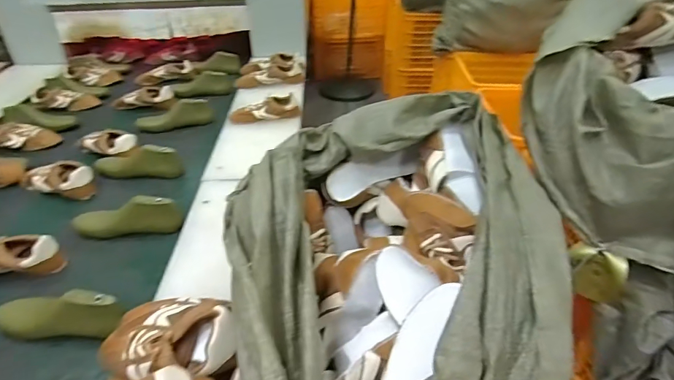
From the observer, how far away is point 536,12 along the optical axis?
64.53 inches

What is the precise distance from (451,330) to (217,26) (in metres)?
1.694

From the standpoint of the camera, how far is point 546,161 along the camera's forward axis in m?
0.882

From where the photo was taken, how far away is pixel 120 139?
1152 millimetres

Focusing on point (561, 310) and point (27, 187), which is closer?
point (561, 310)

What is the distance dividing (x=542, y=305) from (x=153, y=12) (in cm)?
185.7

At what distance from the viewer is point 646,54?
34.56 inches

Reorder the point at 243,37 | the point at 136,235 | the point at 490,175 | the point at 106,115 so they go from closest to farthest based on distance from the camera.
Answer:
the point at 490,175 < the point at 136,235 < the point at 106,115 < the point at 243,37

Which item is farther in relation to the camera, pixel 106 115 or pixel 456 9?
pixel 456 9

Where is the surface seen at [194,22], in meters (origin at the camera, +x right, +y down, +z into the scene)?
(-0.621, -0.729, 1.726)

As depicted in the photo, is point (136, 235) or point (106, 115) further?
point (106, 115)

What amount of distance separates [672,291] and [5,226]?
1425 millimetres

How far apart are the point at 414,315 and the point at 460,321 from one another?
7.1 centimetres

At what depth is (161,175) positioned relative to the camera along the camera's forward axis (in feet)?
3.631

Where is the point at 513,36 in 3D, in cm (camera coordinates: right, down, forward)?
(74.3, -65.0, 174.8)

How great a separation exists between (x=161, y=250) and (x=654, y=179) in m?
0.984

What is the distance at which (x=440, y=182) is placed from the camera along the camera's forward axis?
669 millimetres

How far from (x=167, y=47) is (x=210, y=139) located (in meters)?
0.861

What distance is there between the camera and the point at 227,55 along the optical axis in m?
1.715

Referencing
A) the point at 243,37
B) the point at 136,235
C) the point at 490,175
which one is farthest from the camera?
the point at 243,37

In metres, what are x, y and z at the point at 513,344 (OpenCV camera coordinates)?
(0.193, 0.169, 0.461)

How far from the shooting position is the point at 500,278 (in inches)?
19.12

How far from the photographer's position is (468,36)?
1836mm
